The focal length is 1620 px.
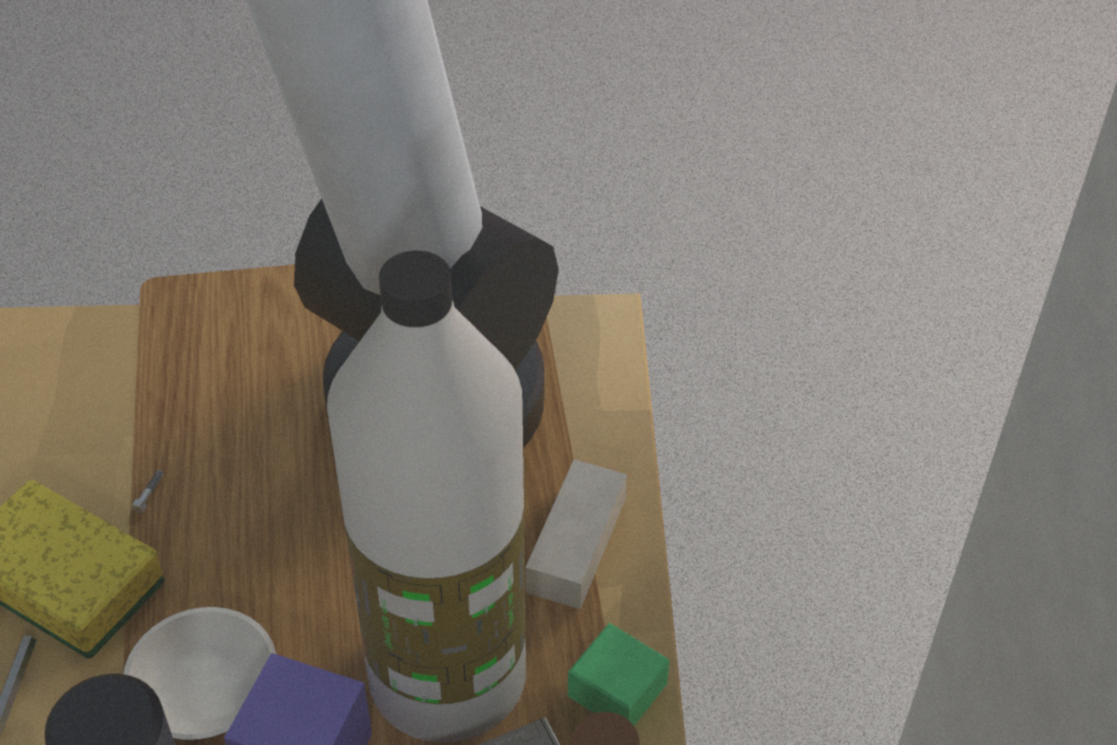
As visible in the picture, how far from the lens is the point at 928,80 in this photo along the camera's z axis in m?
2.412

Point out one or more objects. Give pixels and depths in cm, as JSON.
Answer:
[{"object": "sponge", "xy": [71, 569], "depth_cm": 91.2}, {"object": "block", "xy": [576, 534], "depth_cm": 93.8}]

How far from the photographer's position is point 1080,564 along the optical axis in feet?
3.554

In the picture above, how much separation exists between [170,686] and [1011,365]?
4.568 ft

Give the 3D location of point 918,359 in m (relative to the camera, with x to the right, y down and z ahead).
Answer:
(0.452, -0.016, 2.035)

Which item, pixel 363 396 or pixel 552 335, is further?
pixel 552 335

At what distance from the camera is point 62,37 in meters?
2.467

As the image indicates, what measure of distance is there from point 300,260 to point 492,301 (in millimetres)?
117

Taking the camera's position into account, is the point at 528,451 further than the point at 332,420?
Yes

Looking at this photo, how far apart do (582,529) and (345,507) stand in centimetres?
21.5

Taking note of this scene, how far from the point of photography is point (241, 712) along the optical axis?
827 mm

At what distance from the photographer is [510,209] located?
221.5 cm

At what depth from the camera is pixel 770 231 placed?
219.0cm

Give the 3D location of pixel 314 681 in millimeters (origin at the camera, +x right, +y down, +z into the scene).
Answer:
(-126, 160, 840)

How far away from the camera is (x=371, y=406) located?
699 millimetres

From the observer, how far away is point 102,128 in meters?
2.323

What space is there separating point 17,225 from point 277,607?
1.416 m
